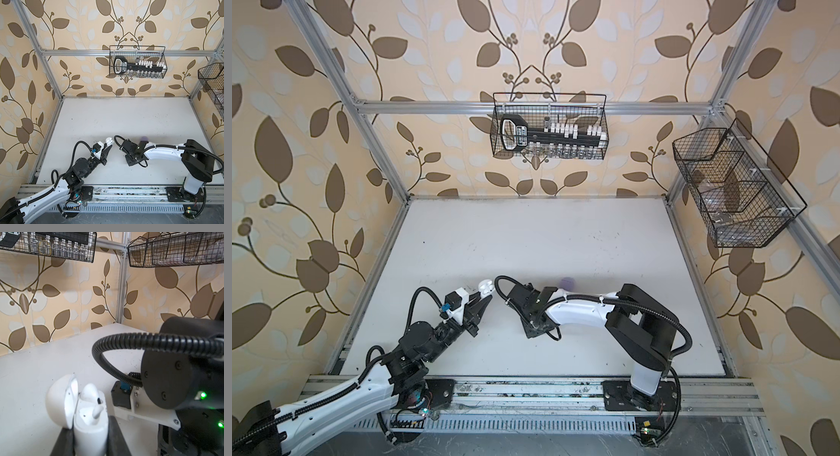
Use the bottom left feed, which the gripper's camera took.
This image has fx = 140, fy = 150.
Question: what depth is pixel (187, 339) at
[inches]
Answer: approximately 3.2 in

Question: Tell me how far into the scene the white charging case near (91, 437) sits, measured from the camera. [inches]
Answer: approximately 2.8 in

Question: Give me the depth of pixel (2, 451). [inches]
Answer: approximately 8.3 in

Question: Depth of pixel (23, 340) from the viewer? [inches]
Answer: approximately 21.6 in

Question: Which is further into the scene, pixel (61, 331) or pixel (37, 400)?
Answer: pixel (61, 331)

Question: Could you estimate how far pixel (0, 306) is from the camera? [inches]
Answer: approximately 17.9 in

